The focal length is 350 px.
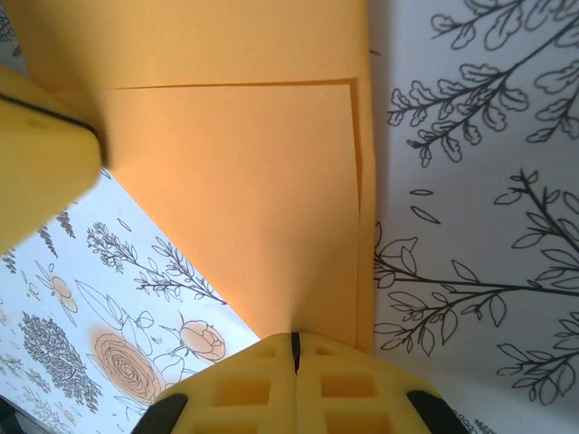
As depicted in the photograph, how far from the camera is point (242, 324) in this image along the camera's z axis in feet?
0.332

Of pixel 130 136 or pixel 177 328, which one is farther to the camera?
pixel 177 328

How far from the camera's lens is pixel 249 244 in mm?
85

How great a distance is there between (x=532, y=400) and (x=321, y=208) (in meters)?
0.058

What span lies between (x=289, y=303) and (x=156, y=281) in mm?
49

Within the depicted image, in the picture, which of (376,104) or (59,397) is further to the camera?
(59,397)

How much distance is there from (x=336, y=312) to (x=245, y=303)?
0.027 meters

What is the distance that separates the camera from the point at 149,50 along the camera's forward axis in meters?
0.076

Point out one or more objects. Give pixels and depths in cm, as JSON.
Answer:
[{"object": "sheet", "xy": [235, 190], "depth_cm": 8.0}]

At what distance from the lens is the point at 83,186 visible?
93 millimetres

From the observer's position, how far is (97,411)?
0.184 metres

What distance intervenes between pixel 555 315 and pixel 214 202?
2.84 inches

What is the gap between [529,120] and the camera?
52 millimetres

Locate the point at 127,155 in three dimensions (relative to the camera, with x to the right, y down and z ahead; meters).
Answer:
(-0.044, -0.016, 0.093)

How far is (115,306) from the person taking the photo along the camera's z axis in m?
0.130

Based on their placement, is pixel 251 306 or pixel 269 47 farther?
pixel 251 306

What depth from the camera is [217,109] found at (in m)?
0.074

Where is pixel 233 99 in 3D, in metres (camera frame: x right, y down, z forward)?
(-0.012, -0.024, 0.071)
